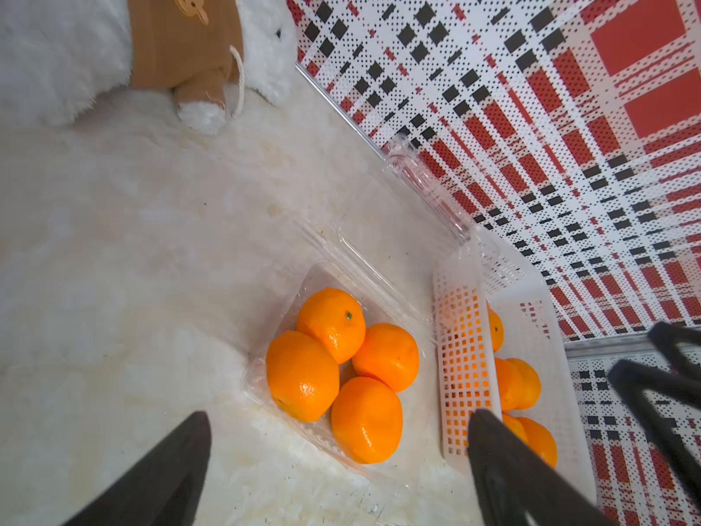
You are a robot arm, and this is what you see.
Which way should the white basket at column 522, row 296 be pushed to move it toward the middle of the photo, right or left? -> left
To set a cup down as far from the white basket at column 522, row 296 as possible, which side of the image should it go on, right or left? -> left
